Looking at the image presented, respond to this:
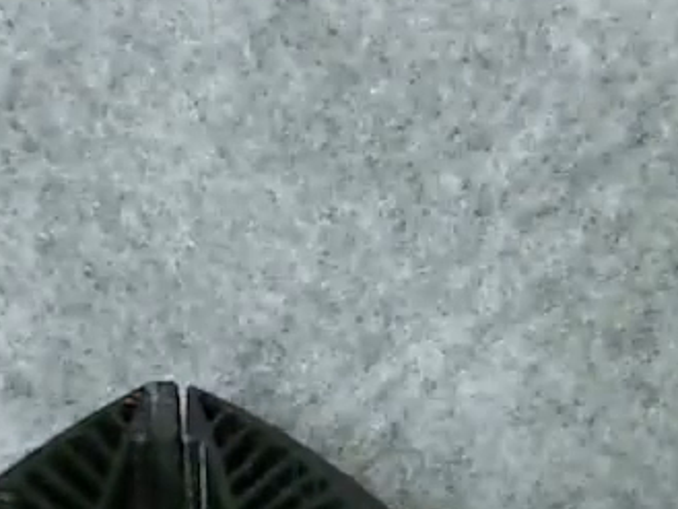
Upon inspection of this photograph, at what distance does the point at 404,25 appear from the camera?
0.142 metres

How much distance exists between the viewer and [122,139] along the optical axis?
132 mm

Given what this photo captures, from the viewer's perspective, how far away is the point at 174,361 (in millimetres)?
128

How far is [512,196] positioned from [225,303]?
44mm

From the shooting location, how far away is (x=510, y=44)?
14.3 cm

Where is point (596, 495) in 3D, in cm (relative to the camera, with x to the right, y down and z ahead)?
(3.5, 3.3, 13.5)

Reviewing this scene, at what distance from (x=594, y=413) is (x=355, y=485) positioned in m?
0.047

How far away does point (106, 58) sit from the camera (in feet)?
0.440

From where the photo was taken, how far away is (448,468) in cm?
13.2

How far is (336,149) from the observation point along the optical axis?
13.7 centimetres

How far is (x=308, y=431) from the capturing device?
130mm

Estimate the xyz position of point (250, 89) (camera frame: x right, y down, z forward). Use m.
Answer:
(-0.013, -0.024, 0.137)

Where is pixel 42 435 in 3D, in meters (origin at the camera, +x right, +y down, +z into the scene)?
(-0.040, 0.025, 0.124)

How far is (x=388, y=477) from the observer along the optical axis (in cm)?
13.1

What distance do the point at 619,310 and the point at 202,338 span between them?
59mm

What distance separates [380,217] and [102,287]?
0.041 metres

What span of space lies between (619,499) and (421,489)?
2.7 centimetres

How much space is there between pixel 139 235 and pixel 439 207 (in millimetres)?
44
